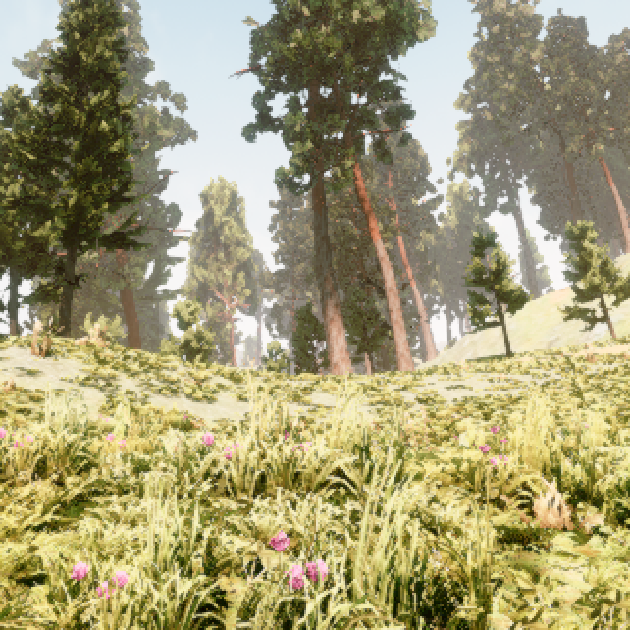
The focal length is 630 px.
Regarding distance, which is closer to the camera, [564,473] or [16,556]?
[16,556]

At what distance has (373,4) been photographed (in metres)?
34.5

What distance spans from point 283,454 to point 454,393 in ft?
54.0

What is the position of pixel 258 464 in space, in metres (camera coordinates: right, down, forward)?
(-0.24, 0.64, 3.12)

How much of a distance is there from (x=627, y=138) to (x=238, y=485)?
78079mm

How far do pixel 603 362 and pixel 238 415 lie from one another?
1346 centimetres

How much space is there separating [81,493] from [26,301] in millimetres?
30099

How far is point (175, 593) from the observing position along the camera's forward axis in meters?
1.83

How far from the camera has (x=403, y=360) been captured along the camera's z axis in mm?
34259

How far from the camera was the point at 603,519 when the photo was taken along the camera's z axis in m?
3.06

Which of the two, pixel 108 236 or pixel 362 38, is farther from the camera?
pixel 362 38

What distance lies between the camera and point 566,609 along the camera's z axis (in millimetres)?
2276

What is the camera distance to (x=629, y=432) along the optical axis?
10473 mm

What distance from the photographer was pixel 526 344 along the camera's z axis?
56604 millimetres

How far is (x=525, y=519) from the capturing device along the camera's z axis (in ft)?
10.2

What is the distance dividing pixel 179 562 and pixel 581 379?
1889 centimetres

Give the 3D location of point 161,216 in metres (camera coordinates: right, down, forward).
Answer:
(-17.15, -11.84, 72.98)

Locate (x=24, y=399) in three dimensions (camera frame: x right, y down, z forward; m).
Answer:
(-5.34, 1.38, 12.94)

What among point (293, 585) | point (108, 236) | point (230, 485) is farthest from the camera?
point (108, 236)

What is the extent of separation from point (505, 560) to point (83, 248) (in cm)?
2379

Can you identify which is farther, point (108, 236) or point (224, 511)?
point (108, 236)

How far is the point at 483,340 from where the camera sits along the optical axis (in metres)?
65.2

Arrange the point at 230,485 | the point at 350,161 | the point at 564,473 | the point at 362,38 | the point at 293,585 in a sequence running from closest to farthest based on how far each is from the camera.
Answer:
the point at 293,585, the point at 230,485, the point at 564,473, the point at 350,161, the point at 362,38
